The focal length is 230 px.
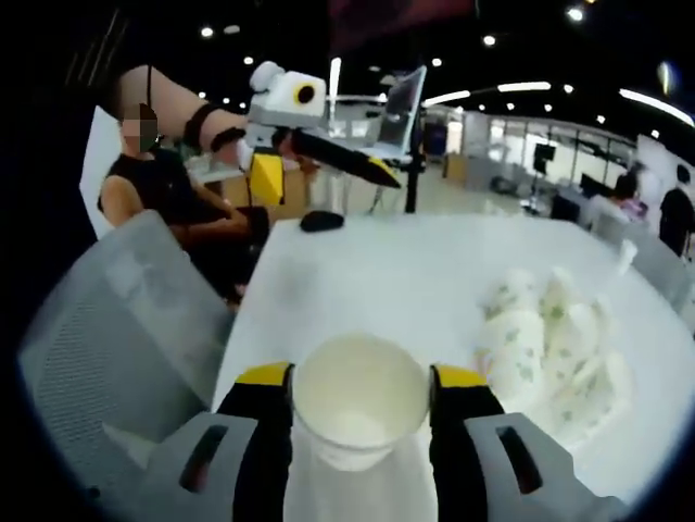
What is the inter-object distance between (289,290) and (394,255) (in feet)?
0.635

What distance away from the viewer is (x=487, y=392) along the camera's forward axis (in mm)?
73

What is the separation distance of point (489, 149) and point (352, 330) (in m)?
5.721

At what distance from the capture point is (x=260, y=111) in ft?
0.594

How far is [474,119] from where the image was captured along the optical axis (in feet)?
13.825

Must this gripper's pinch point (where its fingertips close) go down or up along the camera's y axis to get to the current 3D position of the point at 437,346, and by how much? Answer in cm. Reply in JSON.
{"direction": "down", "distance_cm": 3.3}

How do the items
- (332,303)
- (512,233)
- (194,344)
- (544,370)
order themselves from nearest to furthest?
(544,370)
(194,344)
(332,303)
(512,233)

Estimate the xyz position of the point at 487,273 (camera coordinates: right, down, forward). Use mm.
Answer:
(221, 15, 355)

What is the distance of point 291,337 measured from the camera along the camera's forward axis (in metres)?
0.238

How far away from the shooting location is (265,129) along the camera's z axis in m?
0.188

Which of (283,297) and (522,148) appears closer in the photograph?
(283,297)

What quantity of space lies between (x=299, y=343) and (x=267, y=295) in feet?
0.332

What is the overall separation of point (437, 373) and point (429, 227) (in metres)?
0.464

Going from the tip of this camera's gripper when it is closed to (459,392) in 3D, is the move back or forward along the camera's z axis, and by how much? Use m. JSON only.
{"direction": "back", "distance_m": 0.050}

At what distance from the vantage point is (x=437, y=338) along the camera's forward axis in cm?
23.9

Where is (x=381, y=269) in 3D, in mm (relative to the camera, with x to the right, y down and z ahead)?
(35, 7, 363)

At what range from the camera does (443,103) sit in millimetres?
4401

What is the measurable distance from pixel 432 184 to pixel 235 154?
16.380 feet

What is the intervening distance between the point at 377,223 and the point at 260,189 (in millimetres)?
408

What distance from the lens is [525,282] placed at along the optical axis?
219 millimetres

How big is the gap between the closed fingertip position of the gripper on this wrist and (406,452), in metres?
0.094

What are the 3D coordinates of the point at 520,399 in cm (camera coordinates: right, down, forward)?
(12.8, 10.7, 12.5)

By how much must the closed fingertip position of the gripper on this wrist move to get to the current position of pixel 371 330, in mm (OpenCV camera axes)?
(3, 18, 124)

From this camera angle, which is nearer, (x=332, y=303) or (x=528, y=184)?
(x=332, y=303)

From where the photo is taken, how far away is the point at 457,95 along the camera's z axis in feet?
13.066

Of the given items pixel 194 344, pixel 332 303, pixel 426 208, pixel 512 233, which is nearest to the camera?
pixel 194 344

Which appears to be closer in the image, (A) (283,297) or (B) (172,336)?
(B) (172,336)
